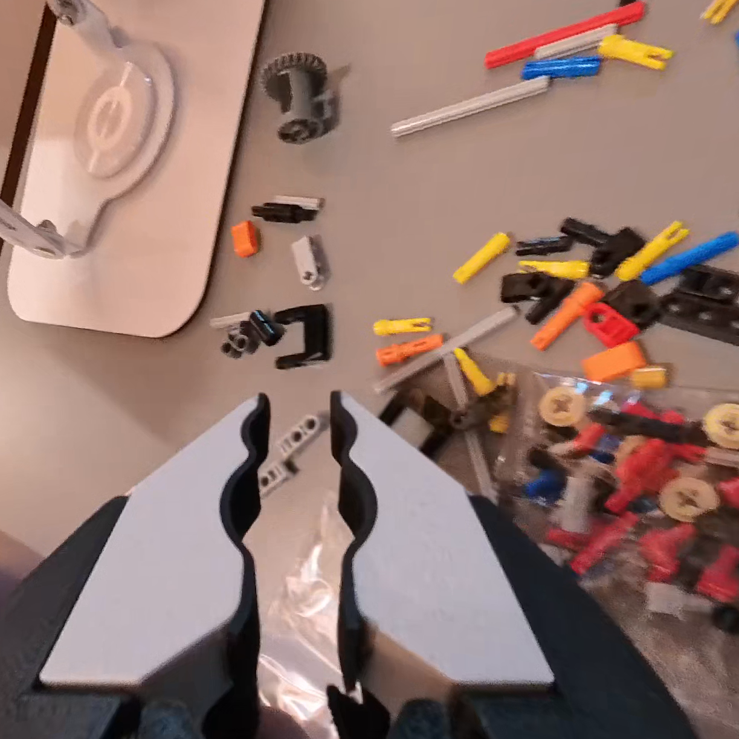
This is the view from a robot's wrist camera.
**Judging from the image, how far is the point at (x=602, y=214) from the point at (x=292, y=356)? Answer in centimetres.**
11.8 cm

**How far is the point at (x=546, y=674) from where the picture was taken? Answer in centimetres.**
6.2 cm

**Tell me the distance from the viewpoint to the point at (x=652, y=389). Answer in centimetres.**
16.3 cm

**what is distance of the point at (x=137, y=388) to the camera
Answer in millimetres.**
245 mm

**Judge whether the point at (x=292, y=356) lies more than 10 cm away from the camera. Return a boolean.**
True

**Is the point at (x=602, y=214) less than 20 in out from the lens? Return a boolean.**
True

